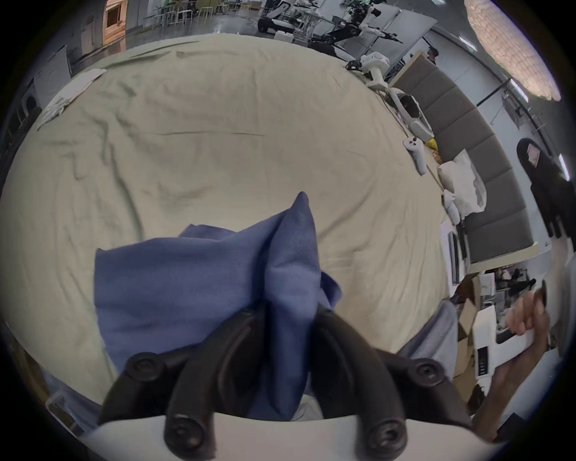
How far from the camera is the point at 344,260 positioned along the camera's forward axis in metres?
0.20

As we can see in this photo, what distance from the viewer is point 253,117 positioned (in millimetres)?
215

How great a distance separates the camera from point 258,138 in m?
0.21

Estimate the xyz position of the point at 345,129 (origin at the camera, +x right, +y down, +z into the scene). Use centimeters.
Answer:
(11.4, -19.9, 28.9)

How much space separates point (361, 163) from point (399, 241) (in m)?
0.15

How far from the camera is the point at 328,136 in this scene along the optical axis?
0.26 m

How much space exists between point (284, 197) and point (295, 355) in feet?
0.52

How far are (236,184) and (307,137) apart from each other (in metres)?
0.14

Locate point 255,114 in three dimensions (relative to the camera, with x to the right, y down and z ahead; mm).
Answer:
(-49, -176, 218)

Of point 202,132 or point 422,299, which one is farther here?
point 422,299

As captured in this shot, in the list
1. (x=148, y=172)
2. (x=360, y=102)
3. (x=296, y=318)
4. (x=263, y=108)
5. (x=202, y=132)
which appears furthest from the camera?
(x=360, y=102)

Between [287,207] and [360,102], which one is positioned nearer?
[287,207]

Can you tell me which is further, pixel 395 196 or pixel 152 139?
pixel 395 196

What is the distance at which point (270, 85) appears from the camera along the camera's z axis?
25.8 cm

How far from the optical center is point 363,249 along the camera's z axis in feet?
0.71

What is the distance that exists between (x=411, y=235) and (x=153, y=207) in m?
0.40

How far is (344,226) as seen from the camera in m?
0.21

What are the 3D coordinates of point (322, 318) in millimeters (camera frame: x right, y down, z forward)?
(19, 48, 85)

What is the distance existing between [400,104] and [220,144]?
71.1 cm

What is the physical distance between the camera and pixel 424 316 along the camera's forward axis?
0.24m

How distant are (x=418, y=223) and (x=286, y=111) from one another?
1.128 feet

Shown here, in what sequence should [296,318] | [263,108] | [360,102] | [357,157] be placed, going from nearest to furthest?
[296,318] < [263,108] < [357,157] < [360,102]

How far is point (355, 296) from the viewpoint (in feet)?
0.63
